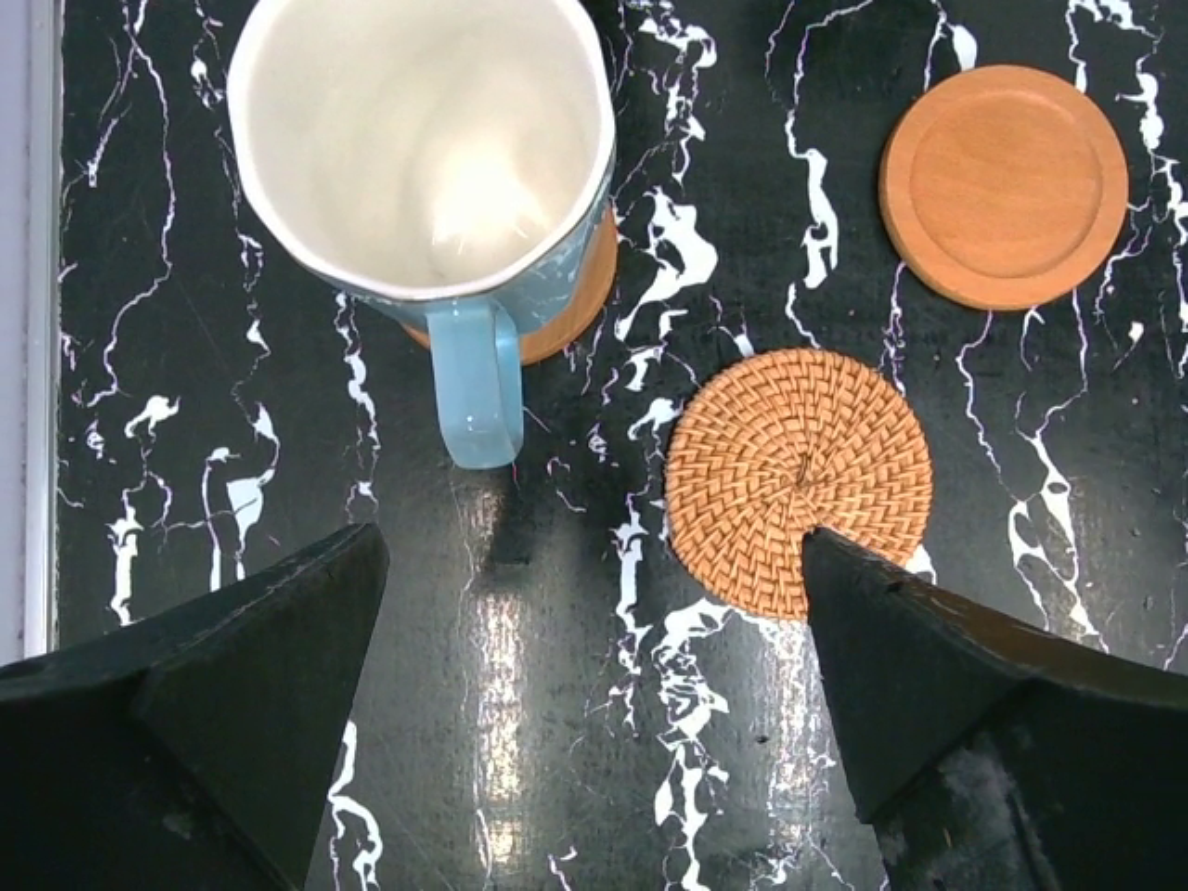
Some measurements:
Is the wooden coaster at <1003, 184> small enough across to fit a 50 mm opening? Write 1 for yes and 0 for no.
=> 0
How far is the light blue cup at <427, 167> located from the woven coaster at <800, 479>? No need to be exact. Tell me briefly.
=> Estimated: 169 mm.
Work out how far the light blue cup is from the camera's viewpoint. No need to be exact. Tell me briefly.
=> 243 mm.
